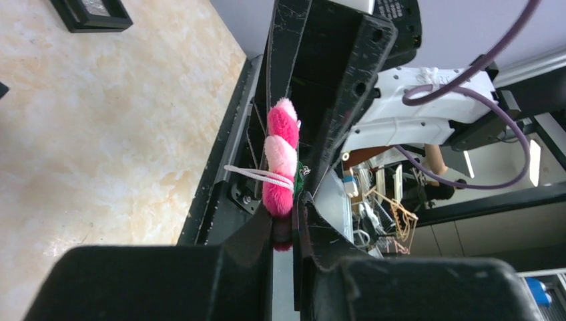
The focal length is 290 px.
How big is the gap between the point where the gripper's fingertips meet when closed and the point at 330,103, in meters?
0.07

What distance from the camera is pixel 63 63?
273mm

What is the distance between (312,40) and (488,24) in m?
0.63

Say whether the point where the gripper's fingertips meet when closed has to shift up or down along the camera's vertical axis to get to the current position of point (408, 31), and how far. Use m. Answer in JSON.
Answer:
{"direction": "up", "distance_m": 0.129}

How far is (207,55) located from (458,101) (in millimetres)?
394

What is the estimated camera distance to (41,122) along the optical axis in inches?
9.53

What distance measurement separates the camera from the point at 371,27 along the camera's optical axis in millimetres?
171

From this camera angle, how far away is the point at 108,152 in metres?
0.29

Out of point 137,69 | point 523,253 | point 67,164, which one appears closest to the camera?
point 67,164

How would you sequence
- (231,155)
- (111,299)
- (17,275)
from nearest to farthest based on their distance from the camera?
(111,299) < (17,275) < (231,155)

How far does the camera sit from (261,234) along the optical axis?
3.68 inches

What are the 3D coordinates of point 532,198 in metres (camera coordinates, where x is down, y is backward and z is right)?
(0.468, -3.482, 2.997)

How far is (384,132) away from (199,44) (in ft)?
1.10

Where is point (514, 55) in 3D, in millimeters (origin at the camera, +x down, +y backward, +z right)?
(-241, -653, 519)

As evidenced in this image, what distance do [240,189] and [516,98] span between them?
805 mm

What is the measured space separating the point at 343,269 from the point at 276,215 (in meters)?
0.08

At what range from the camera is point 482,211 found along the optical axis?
367.7cm

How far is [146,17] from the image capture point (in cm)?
38.9

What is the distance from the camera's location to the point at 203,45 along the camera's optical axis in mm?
494

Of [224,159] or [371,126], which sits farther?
[224,159]

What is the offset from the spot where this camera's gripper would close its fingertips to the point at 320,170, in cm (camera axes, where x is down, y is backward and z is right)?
(-1.3, -1.5, 1.9)

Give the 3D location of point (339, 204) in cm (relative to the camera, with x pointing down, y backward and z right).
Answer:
(13.5, -89.6, 16.0)

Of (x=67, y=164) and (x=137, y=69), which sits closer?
(x=67, y=164)

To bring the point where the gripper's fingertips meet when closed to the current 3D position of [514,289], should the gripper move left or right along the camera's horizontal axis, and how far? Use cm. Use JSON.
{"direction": "right", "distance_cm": 2.6}

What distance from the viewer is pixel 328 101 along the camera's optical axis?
7.34 inches

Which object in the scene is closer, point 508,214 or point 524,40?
point 524,40

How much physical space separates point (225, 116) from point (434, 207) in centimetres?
413.5
